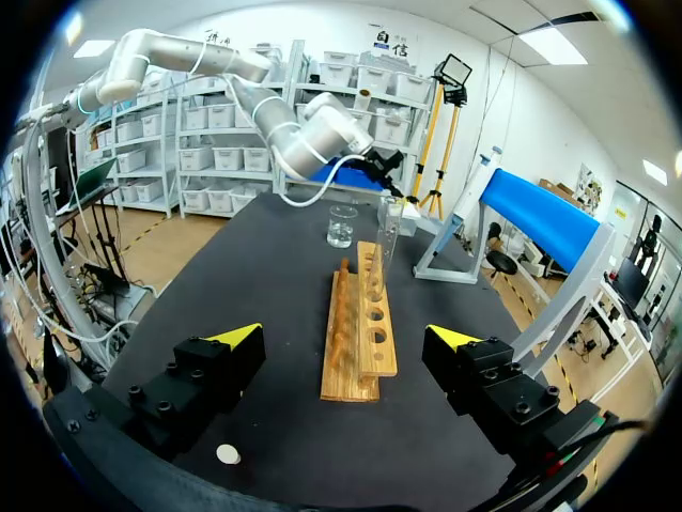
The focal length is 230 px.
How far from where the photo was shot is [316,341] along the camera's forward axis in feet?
0.985

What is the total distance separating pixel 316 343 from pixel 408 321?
0.157 meters

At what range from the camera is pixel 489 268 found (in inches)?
81.97

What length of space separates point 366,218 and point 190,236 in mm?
1847

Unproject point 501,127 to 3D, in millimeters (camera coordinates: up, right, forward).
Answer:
(1527, 1927, 1860)

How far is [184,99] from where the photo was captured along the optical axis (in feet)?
5.214

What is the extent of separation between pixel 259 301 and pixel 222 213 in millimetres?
2067

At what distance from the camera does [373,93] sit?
1.451 m

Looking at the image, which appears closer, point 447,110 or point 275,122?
point 275,122

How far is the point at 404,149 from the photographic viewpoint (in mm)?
1698

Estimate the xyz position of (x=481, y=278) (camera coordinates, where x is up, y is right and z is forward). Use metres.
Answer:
(-0.059, 0.355, 0.490)

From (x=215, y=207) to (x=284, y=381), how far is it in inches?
87.60

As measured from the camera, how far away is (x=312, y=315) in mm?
340

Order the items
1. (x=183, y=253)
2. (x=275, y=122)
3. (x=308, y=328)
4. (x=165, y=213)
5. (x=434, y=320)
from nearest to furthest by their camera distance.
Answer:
1. (x=308, y=328)
2. (x=434, y=320)
3. (x=275, y=122)
4. (x=183, y=253)
5. (x=165, y=213)

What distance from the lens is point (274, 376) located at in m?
0.241

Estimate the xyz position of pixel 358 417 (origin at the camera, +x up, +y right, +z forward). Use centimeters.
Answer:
(-18.5, 1.9, 21.0)

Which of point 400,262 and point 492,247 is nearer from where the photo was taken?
point 400,262

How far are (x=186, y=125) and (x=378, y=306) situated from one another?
2.632 meters

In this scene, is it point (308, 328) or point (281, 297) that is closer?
point (308, 328)

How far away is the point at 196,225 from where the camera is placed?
6.452 ft

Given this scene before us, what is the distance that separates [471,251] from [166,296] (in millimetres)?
2728

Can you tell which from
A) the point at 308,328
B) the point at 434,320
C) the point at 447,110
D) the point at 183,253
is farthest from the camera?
the point at 447,110

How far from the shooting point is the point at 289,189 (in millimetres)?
2121
